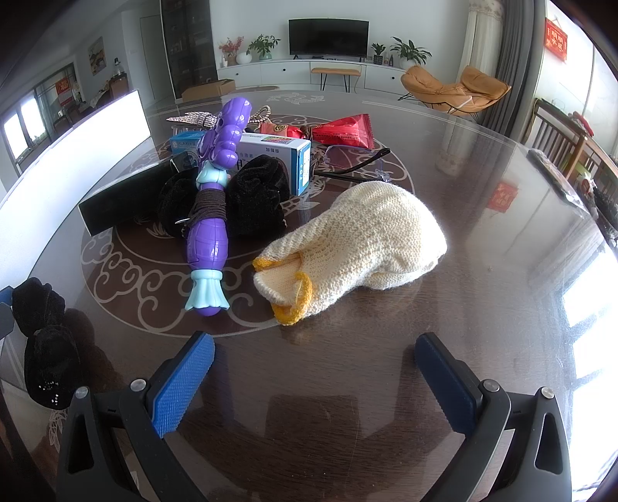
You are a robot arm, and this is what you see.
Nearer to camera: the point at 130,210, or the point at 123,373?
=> The point at 123,373.
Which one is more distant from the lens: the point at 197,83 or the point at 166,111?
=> The point at 197,83.
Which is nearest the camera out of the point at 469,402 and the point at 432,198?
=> The point at 469,402.
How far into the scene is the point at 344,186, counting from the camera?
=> 19.3 centimeters.
